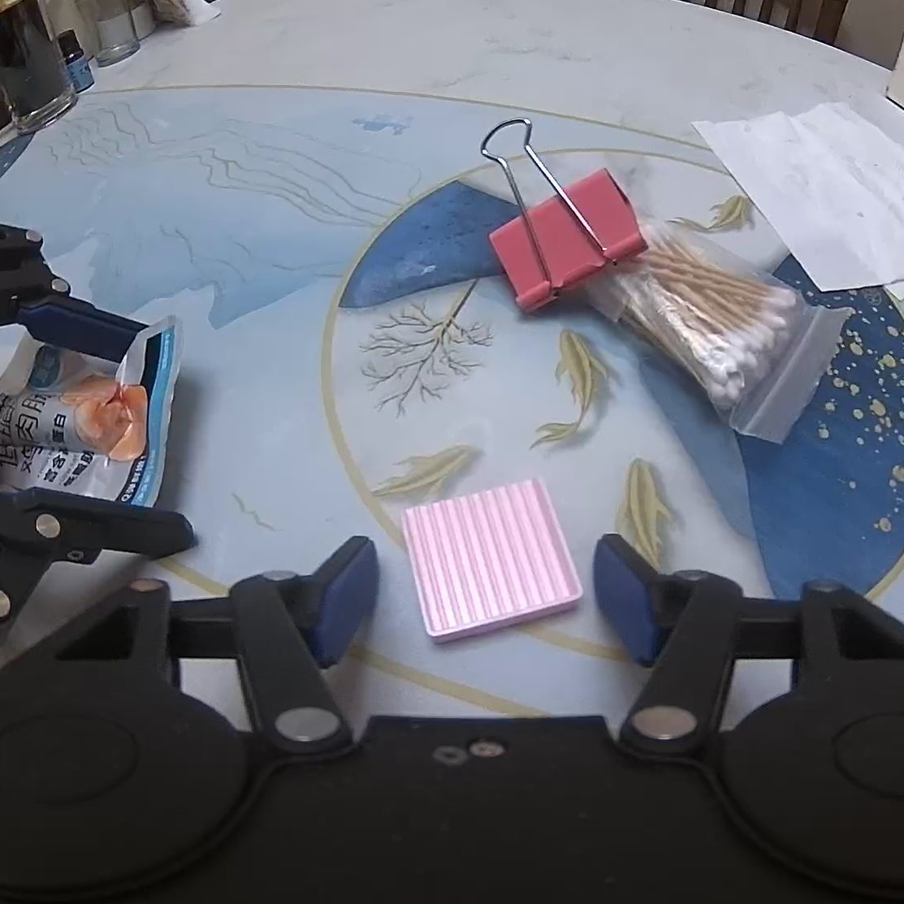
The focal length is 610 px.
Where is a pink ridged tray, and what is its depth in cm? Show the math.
Position in the image: (490, 555)
Edge pixels: (414, 578), (564, 540)
Size in the image = sqrt((564 - 414)**2 + (578 - 540)**2) = 155 px
Real size ~ 4.4 cm
Distance = focal length * real size / size in the image = 610 * 4.4 / 155 = 17.3 cm
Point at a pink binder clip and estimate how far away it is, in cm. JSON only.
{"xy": [584, 229], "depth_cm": 20.3}
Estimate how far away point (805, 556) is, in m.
0.169
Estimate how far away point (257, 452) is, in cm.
19.2
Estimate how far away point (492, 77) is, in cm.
34.8
